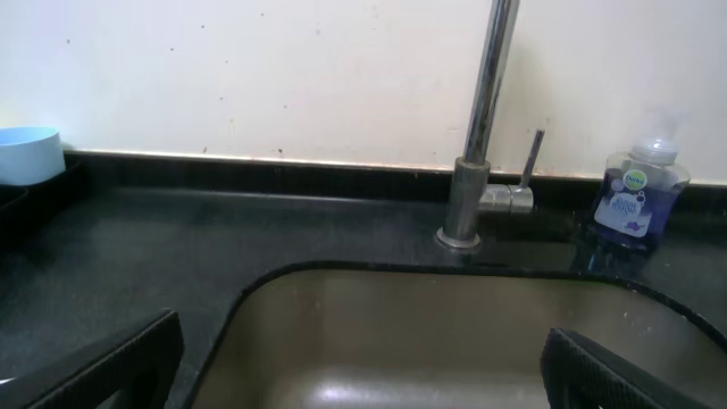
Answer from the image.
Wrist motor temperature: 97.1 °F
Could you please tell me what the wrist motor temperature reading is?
The wrist motor temperature reading is 97.1 °F.
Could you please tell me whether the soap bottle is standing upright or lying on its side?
Standing upright
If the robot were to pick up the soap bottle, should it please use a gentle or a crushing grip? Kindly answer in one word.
Gentle
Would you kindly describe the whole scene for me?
A sink is set into a dark countertop against a pale, speckled wall, with a metal faucet behind the basin. A bottle of purple liquid soap stands to the right, and a light blue container sits at the far left. Two dark gripper fingers reach in from the bottom of the view.
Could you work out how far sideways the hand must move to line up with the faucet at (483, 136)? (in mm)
94 mm right
